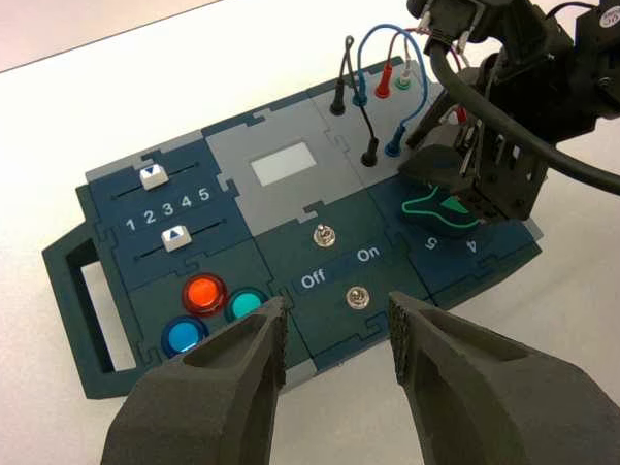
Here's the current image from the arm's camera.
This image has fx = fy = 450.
What's the depth of the spot at (281, 206) in this frame?
1. 785 mm
2. 525 mm
3. 351 mm
4. 1175 mm
=> 3
The spot at (356, 391) is how far from the spot at (311, 310)?
1. 60 mm
2. 105 mm
=> 2
Please report the distance between the lens and the spot at (11, 268).
1. 724 mm
2. 407 mm
=> 2
how far away is the spot at (330, 310) from the camera in this shot
1. 321 mm
2. 552 mm
=> 1
